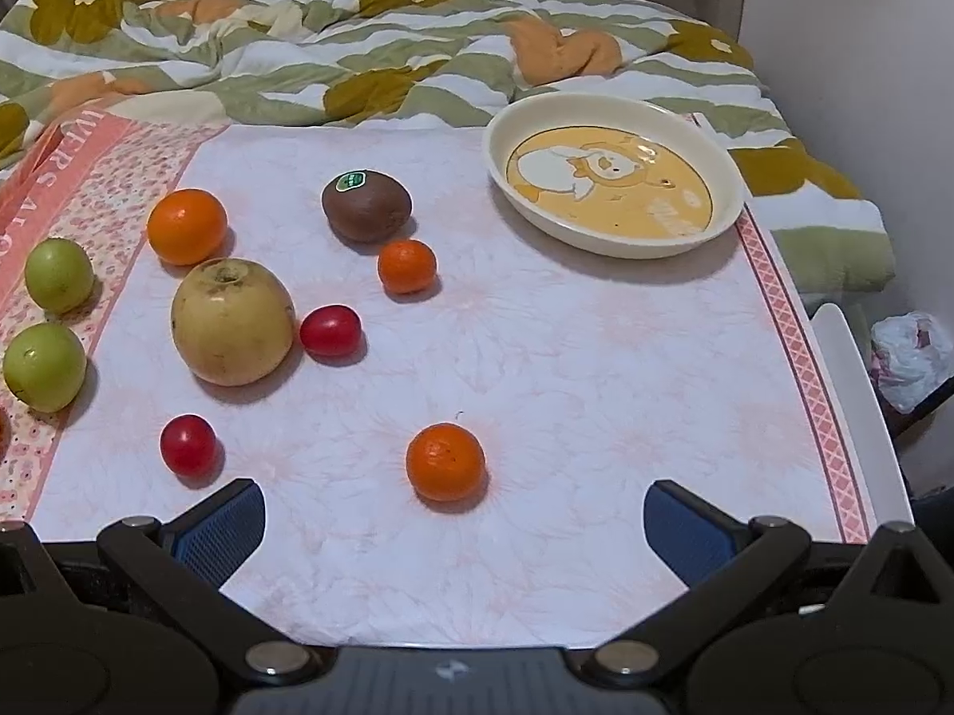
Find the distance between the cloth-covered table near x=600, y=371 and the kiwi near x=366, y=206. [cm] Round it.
18 centimeters
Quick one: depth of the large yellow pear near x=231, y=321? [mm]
292 millimeters
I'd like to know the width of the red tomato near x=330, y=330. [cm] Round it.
4 centimeters
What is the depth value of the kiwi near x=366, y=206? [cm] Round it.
37 centimeters
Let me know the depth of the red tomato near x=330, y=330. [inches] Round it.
13 inches
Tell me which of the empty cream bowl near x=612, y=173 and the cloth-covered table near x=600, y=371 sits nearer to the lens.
the cloth-covered table
